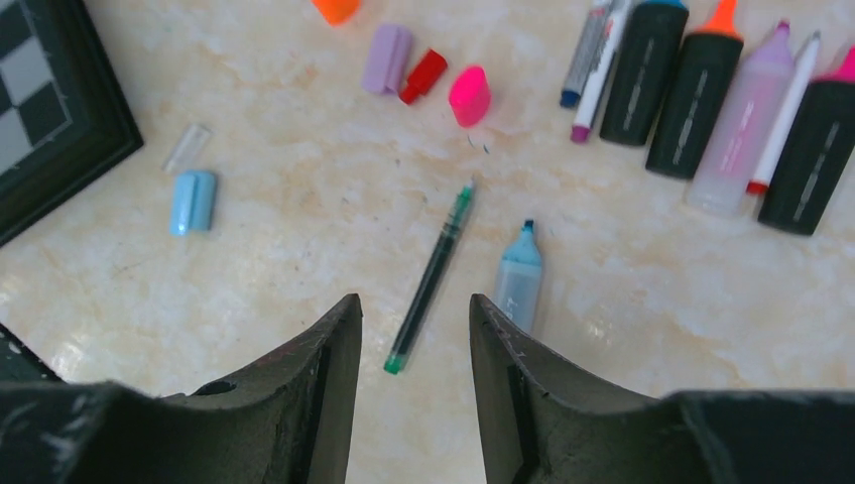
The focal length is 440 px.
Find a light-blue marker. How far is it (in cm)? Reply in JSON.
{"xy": [520, 269], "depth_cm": 23.3}
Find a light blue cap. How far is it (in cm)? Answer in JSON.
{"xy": [194, 194], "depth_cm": 28.3}
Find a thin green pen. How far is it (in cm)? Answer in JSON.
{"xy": [407, 333], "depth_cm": 25.6}
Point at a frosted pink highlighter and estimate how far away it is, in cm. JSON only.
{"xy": [470, 96], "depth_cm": 23.0}
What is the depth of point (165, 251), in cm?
30.3
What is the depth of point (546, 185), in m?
0.247
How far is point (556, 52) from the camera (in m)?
0.252
